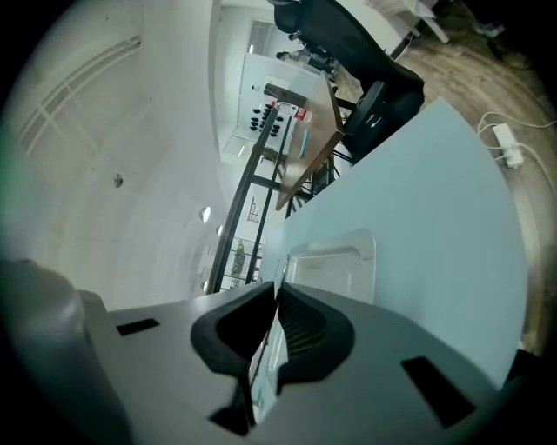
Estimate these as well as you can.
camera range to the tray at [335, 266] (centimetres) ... 16.4
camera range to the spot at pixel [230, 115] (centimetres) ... 331.7
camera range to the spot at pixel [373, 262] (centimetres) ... 11.0
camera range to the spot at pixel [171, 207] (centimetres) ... 318.9
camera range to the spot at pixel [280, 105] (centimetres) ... 56.0
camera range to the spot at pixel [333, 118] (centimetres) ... 31.5
